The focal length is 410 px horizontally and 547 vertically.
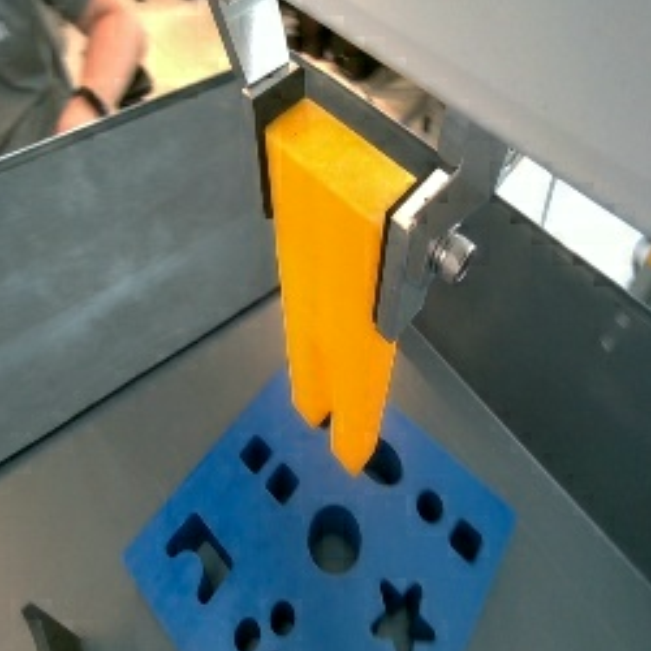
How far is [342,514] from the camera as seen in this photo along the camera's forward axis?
344mm

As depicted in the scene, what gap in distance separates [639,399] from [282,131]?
34.7cm

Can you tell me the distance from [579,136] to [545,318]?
35.4 cm

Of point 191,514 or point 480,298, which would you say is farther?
point 480,298

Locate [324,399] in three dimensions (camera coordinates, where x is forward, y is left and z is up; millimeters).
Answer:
(218, 1, -30)

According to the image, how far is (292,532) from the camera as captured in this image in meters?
0.327

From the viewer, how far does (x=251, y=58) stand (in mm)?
125

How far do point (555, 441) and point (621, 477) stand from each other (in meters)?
0.055

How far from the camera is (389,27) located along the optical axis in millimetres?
79

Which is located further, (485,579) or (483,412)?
(483,412)

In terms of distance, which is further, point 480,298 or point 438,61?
point 480,298

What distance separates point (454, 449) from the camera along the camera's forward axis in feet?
1.390

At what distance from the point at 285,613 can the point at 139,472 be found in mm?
189

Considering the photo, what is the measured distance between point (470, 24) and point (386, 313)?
0.235 ft

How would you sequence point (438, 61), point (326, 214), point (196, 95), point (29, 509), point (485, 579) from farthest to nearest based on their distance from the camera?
point (196, 95) > point (29, 509) > point (485, 579) > point (326, 214) > point (438, 61)

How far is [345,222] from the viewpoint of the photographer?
4.93 inches

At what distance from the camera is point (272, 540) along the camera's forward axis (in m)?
0.323

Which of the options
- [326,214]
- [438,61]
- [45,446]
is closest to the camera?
[438,61]

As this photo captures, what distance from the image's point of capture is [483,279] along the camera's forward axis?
41.8 centimetres

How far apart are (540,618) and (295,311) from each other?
319mm

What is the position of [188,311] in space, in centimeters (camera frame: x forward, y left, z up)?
(48.0, 16.3, 1.3)

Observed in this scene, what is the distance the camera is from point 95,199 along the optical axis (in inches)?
17.50

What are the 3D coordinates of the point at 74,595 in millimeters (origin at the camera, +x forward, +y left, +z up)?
(344, 218, -176)
